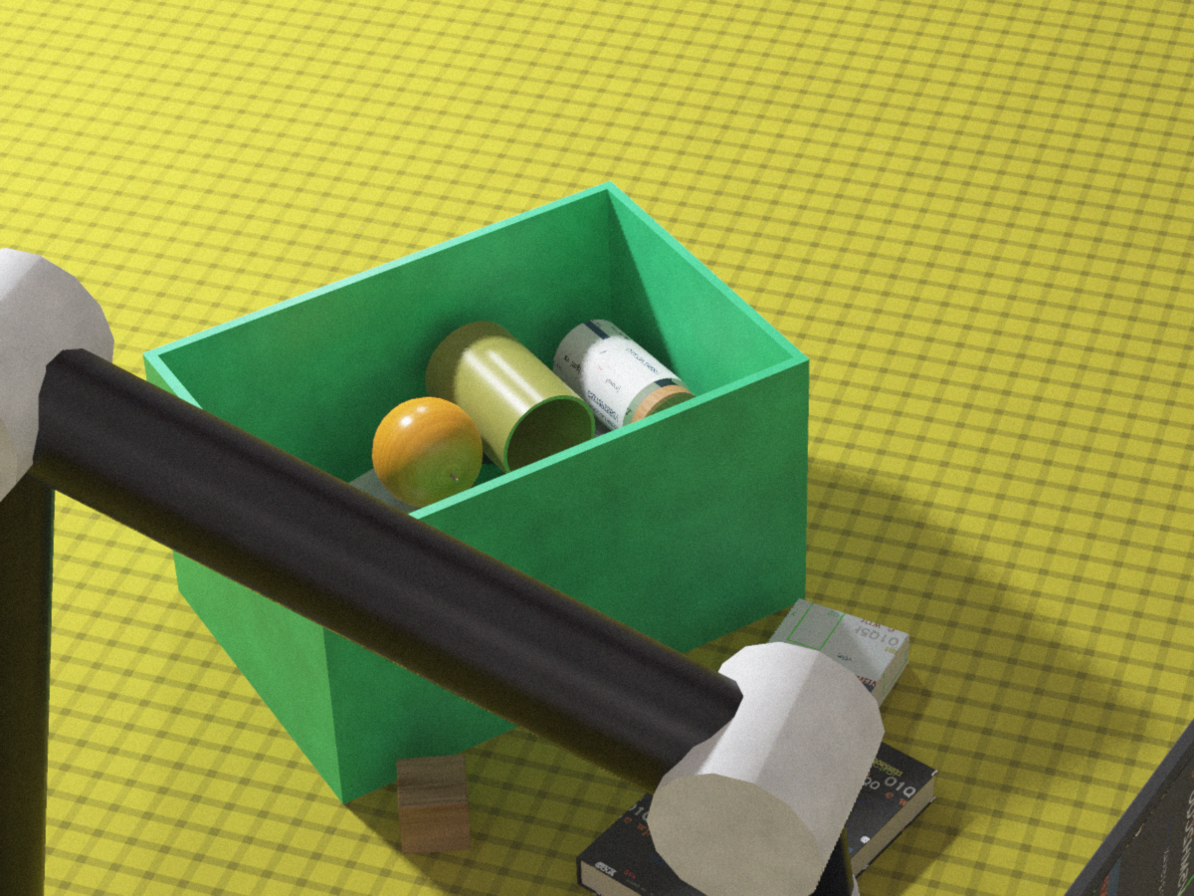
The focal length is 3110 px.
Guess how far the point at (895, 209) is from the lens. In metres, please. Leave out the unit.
2.64
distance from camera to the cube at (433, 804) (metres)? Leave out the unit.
2.05
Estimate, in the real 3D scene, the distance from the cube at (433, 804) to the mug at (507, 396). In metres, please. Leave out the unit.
0.31
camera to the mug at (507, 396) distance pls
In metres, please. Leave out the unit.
2.19
